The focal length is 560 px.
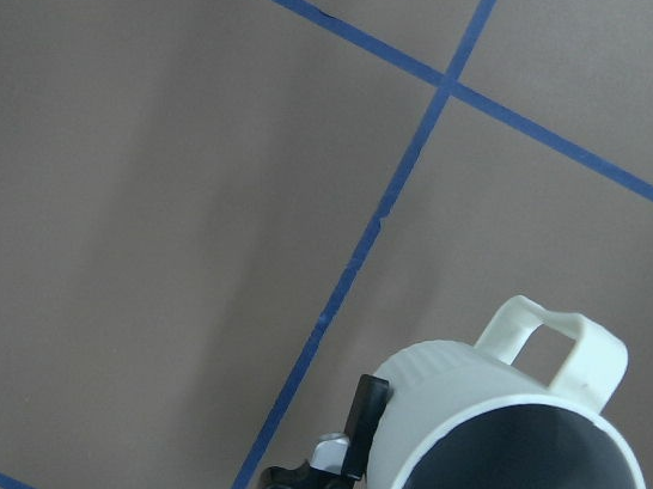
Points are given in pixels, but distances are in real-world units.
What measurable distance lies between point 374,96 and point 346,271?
12.3cm

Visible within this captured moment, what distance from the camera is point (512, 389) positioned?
0.165 meters

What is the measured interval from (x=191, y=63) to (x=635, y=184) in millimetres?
321

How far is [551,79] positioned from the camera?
38.6 cm

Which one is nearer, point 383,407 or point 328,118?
point 383,407

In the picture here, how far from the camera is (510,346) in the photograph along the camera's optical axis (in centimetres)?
22.6

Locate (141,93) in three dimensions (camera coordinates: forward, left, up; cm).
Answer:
(38.4, 12.5, 10.2)

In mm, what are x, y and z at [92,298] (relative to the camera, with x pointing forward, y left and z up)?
(394, 164, -38)

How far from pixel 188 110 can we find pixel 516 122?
0.742 ft

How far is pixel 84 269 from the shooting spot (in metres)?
0.393

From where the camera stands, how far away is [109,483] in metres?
0.405

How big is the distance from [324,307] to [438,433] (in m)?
0.241

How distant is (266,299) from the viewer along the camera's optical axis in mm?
395

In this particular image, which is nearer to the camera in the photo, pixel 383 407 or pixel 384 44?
pixel 383 407

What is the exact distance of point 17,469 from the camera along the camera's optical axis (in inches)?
15.88

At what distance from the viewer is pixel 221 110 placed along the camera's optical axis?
0.386m

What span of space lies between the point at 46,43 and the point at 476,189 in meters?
0.309

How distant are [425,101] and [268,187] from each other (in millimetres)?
124

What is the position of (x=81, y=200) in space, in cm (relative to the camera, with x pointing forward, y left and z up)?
(38.9, 16.9, 3.0)

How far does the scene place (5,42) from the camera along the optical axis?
0.381 m
